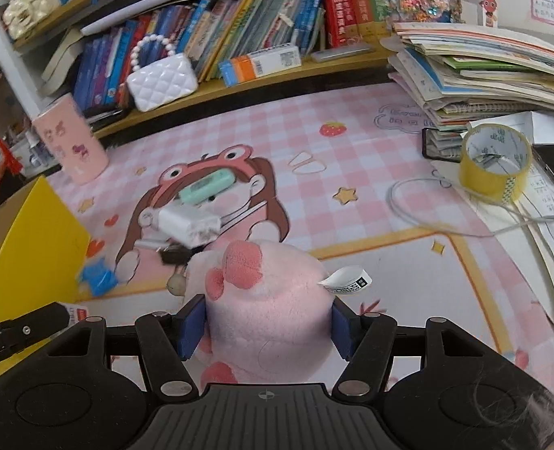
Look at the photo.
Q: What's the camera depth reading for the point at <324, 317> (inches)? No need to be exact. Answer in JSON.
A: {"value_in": 5}
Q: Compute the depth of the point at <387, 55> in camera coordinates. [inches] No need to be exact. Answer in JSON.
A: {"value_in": 19}
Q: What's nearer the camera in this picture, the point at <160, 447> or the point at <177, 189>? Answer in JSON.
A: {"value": "point at <160, 447>"}
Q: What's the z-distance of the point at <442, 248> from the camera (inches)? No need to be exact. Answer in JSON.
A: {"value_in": 10}
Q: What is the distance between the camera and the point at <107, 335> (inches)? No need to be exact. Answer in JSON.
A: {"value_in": 3}
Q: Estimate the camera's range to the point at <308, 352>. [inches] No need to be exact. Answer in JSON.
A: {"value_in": 5}
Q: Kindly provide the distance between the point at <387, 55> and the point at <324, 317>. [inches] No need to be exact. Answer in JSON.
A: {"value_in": 22}
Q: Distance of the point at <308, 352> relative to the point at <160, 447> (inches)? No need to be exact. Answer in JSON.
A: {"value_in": 3}
